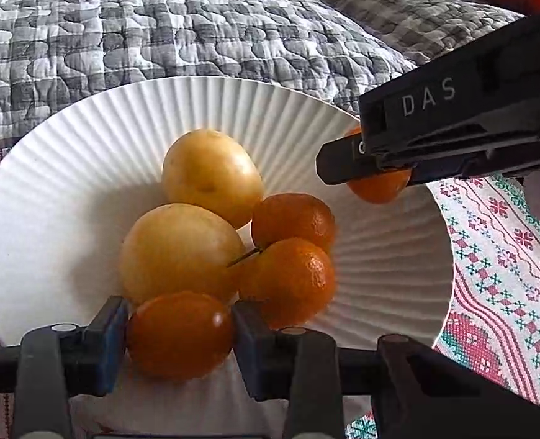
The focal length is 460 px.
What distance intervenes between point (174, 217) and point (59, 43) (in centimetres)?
16.6

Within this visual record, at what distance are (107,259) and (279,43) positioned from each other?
0.623ft

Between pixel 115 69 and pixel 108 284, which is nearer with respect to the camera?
pixel 108 284

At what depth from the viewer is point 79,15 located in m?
0.28

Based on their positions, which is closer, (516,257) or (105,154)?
(105,154)

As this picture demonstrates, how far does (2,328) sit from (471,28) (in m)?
0.41

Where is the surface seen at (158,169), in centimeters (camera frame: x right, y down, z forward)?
(-5.8, -2.6, 23.6)

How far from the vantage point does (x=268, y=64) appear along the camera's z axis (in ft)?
0.95

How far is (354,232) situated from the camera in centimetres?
22.2

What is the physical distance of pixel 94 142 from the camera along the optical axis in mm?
225

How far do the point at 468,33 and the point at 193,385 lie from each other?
1.182ft

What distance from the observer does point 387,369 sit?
8.9 cm

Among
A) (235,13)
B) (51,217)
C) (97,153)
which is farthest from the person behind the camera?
(235,13)

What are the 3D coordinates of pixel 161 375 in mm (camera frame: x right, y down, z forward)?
(-32, 49, 137)

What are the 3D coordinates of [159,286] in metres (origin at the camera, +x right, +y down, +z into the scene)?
(-0.040, 0.025, 0.165)

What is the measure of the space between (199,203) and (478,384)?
0.468 feet

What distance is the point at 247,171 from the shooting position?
203 millimetres

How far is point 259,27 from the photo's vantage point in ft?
1.00

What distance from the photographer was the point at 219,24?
295 mm

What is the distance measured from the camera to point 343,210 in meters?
0.23

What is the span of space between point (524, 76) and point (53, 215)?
18.8cm

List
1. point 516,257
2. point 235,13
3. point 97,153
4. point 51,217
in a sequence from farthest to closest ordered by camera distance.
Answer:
point 235,13 > point 516,257 > point 97,153 > point 51,217

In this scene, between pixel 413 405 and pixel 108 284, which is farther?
pixel 108 284
